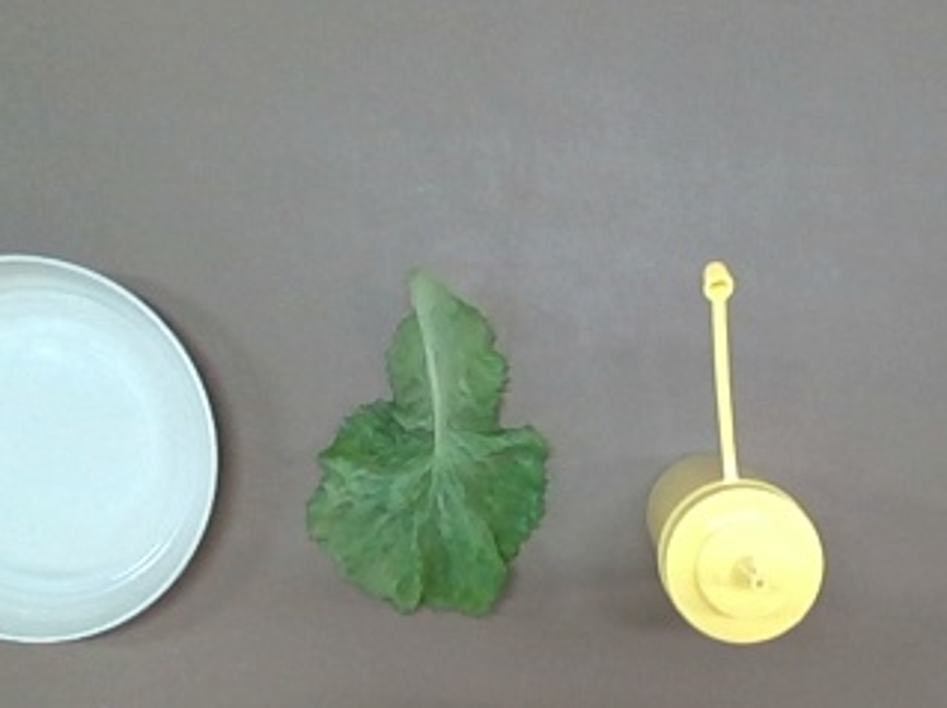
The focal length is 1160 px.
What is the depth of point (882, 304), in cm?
59.0
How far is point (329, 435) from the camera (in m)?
0.606
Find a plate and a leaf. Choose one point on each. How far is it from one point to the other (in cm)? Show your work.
Plate: pixel (25, 423), depth ≈ 60.3 cm
Leaf: pixel (430, 498), depth ≈ 59.9 cm
Gap across the image ≈ 21.7 cm
Depth gap = 60.3 − 59.9 = 0.4 cm
Straight-line distance = √(gap across the image² + depth gap²) = √(21.7² + 0.4²) = 21.7 cm
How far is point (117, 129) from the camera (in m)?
0.587
